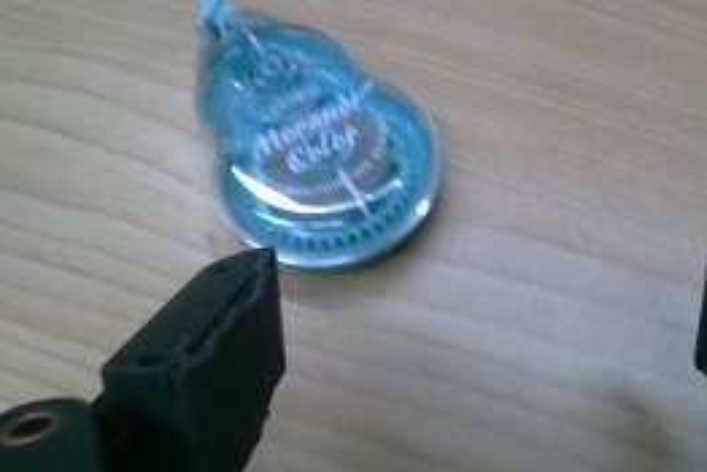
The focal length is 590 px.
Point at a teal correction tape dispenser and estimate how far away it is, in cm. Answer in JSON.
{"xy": [327, 144], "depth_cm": 13.1}
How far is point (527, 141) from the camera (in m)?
0.152
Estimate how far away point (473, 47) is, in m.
0.168
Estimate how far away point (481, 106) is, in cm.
15.8
